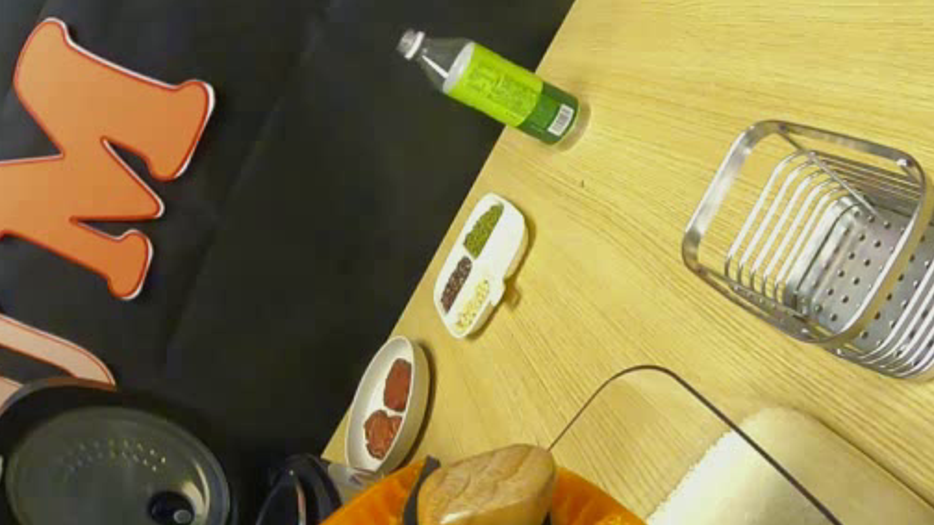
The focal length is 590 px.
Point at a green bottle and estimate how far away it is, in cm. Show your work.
Position in the image: (475, 76)
Endpoints: (400, 38), (573, 125)
Span in the image = sqrt((573 - 400)^2 + (125 - 38)^2) = 194 px
Actual span ≈ 19.1 cm
Distance = focal length * actual span / span in the image = 590 * 19.1 / 194 = 58.1 cm
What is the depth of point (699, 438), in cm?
29.5
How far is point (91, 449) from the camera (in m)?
0.35
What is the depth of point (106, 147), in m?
0.69
